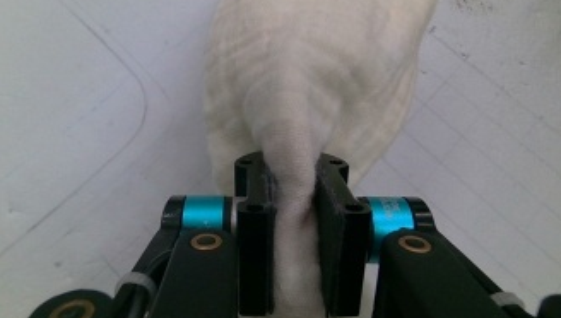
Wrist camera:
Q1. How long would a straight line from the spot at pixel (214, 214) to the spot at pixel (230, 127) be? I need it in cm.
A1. about 3.3 cm

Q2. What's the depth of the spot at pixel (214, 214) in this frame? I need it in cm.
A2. about 8.1 cm

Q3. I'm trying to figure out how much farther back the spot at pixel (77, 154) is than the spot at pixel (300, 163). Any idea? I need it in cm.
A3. about 6.3 cm

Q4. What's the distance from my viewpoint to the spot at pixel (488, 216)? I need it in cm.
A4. about 17.8 cm

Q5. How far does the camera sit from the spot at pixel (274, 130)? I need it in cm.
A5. about 9.1 cm

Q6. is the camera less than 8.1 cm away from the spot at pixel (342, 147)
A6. no

